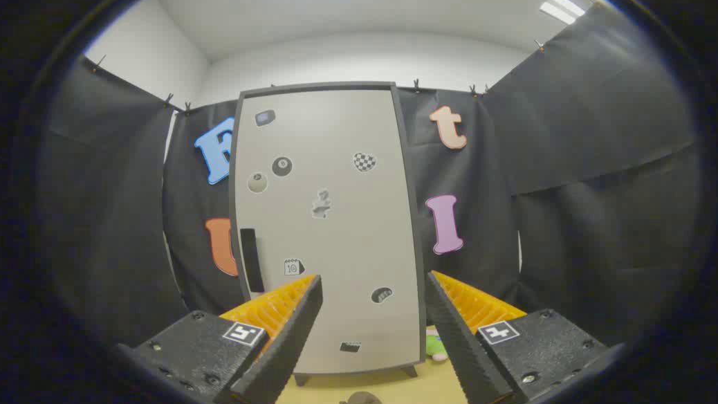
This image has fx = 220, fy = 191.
**Question:** Camera distance of the spot at (535,87)? A rough figure will do.
**Answer:** 71 cm

**Question:** what is the distance from camera to the spot at (297,55) minus the distance to the spot at (537,99)
A rough figure will do.
**Answer:** 89 cm

**Question:** I need the actual distance from the spot at (535,87) to the spot at (364,153), not the on-screen one. A rough figure will do.
**Answer:** 109 cm

**Question:** Work out how far the spot at (209,179) is from the camera's viewpoint. A rough figure will do.
**Answer:** 105 cm

**Question:** Estimate the distance between the camera and the spot at (364,153). A rough figure will do.
**Answer:** 44 cm

